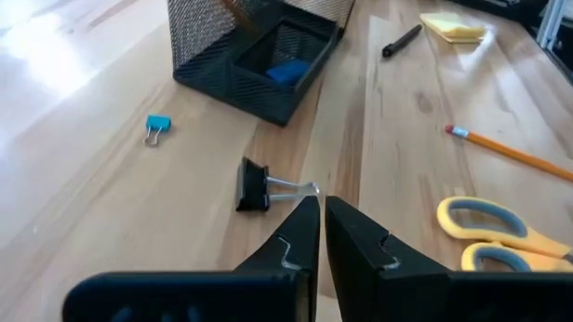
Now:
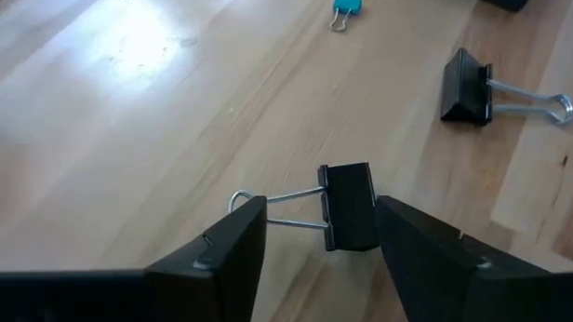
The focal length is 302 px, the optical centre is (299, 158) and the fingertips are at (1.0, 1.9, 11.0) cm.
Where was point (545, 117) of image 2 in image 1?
[305, 199]
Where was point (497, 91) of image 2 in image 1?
[273, 184]
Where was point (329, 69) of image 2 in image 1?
[143, 179]
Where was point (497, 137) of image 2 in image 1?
[276, 217]
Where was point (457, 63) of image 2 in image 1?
[243, 168]
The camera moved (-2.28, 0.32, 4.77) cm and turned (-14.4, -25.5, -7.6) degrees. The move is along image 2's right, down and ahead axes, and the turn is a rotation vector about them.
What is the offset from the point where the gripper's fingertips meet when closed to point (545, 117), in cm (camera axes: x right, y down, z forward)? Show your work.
Match in image 1: (305, 199)
Lens distortion: small
With the camera's turn undone = (305, 199) rotated by (14.4, 25.5, 7.6) degrees = (450, 132)
Parallax in x = 450 - 545 = -95 px
Pixels from centre = 450 - 299 = 151 px
Depth = (focal length * move right - pixels from centre * move ahead) / parallax = (302 * (-2.28) - 151 * 4.77) / (-95) = (-688.56 - 720.27) / (-95) = -1408.83 / (-95) = 14.8 cm
Right of the camera = (x - centre x) * depth / focal length = (545 - 299) * 14.8 / 302 = 12.1 cm
Down from the camera = (y - centre y) * depth / focal length = (117 - 158) * 14.8 / 302 = -2.0 cm
Offset = (right, down, depth) - fingertips = (12.1, -2.0, 14.8) - (1.0, 1.9, 11.0) = (11.1, -3.9, 3.8) cm
Between the fingers? no
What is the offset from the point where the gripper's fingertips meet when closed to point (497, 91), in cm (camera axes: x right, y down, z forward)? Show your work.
Match in image 1: (273, 184)
Lens distortion: small
With the camera's turn undone = (273, 184) rotated by (14.4, 25.5, 7.6) degrees = (415, 111)
Parallax in x = 415 - 497 = -82 px
Pixels from centre = 415 - 299 = 116 px
Depth = (focal length * move right - pixels from centre * move ahead) / parallax = (302 * (-2.28) - 116 * 4.77) / (-82) = (-688.56 - 553.32) / (-82) = -1241.88 / (-82) = 15.1 cm
Right of the camera = (x - centre x) * depth / focal length = (497 - 299) * 15.1 / 302 = 9.9 cm
Down from the camera = (y - centre y) * depth / focal length = (91 - 158) * 15.1 / 302 = -3.3 cm
Offset = (right, down, depth) - fingertips = (9.9, -3.3, 15.1) - (1.0, 1.9, 11.0) = (8.9, -5.2, 4.1) cm
Between the fingers? no
